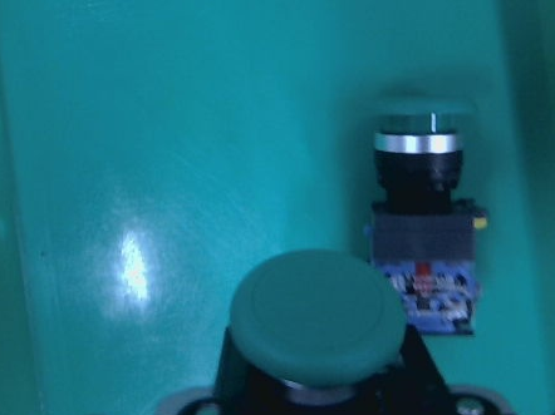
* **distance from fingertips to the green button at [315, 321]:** 0.034 m
